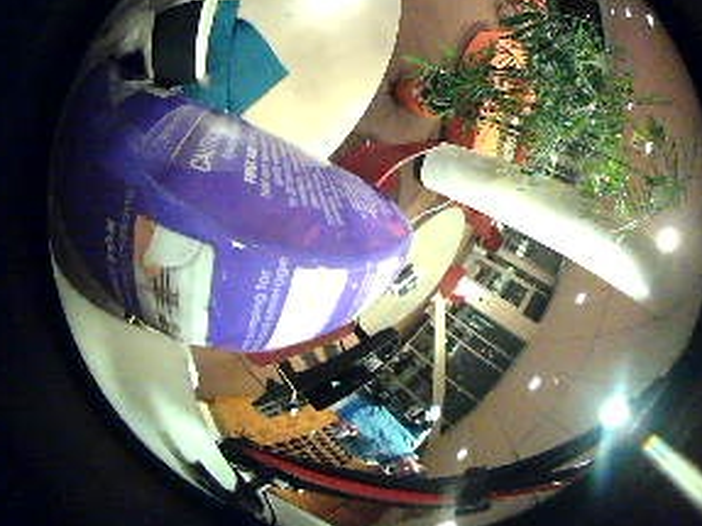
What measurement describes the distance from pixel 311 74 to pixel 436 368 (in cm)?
521.3

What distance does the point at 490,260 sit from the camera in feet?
15.27

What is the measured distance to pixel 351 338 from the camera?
1.88m

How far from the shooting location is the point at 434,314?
4.88m

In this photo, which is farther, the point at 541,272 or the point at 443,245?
the point at 541,272

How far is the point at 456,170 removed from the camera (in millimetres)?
1227

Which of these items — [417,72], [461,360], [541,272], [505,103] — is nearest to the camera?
[505,103]

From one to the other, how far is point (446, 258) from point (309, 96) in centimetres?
129.2

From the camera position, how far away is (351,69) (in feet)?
0.77

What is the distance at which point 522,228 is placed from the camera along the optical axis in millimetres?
995

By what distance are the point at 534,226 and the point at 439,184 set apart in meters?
0.91

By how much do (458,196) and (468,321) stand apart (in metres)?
4.70

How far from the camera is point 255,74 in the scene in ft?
0.58

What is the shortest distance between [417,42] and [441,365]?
221.40 inches

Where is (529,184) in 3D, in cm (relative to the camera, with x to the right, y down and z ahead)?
(120.4, -44.0, 79.6)

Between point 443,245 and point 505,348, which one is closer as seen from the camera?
point 443,245

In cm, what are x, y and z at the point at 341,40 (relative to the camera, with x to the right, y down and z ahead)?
(-4.5, -40.8, 18.2)

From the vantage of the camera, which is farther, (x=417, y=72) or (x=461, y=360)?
(x=461, y=360)

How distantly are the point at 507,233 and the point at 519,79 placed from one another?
209.34 inches

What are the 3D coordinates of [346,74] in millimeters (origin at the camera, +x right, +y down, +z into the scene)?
(-28, -361, 240)

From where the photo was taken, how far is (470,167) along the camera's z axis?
1127 mm

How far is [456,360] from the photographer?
475.5 cm

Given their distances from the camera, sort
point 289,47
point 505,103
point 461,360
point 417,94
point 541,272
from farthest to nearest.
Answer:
point 461,360 > point 541,272 > point 417,94 > point 505,103 > point 289,47
